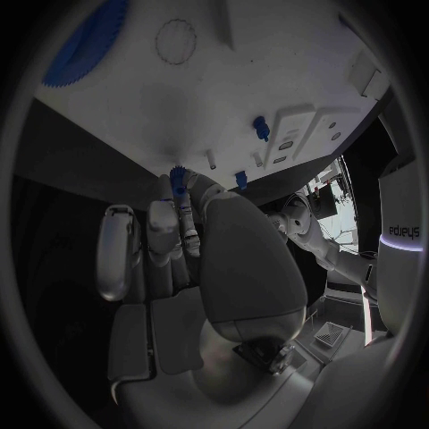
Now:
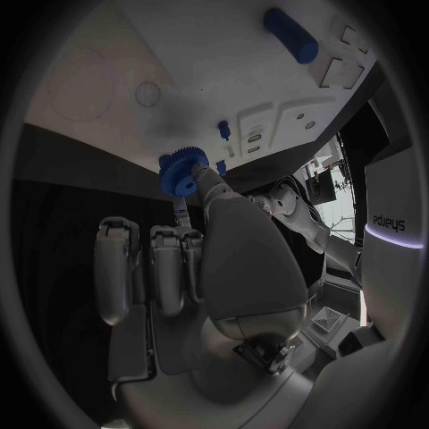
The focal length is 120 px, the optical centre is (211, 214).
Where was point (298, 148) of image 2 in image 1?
[315, 162]
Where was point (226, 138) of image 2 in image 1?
[265, 139]
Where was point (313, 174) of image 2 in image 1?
[313, 190]
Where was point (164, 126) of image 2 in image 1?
[188, 106]
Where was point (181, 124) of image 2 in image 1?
[212, 109]
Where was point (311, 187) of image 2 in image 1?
[312, 202]
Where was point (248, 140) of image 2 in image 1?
[279, 148]
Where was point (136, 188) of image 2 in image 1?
[135, 198]
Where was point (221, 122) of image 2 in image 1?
[257, 119]
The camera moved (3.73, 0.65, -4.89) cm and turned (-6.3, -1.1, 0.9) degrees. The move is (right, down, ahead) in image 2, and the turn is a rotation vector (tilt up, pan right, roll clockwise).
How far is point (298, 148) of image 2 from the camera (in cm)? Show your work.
Same point in image 1: (315, 162)
Lens distortion: too large to triangulate
Estimated depth ≈ 28.2 cm
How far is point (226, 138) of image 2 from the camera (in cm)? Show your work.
Same point in image 1: (265, 139)
Lens distortion: too large to triangulate
Estimated depth ≈ 15.0 cm
